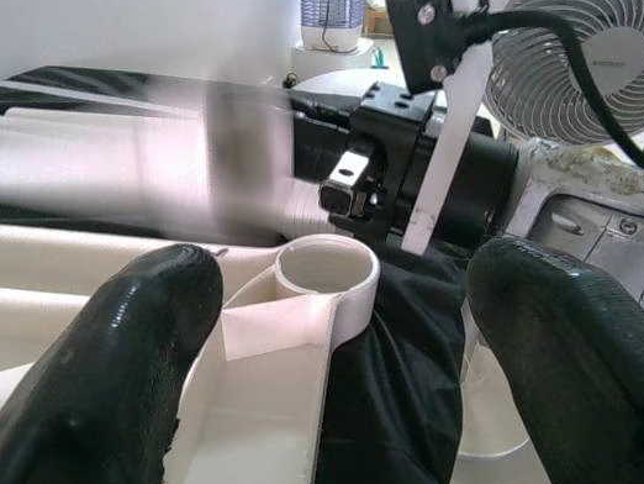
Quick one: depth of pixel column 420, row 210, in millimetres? About 208 mm.
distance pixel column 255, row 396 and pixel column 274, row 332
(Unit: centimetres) The distance is about 3.1 cm.
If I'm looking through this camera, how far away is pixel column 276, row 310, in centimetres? I'd say 22.0 cm.
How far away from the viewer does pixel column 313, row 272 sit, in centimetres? Depth: 26.2 cm.
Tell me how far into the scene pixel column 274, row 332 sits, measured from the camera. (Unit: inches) Around 8.6 in.
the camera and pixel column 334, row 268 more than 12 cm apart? yep
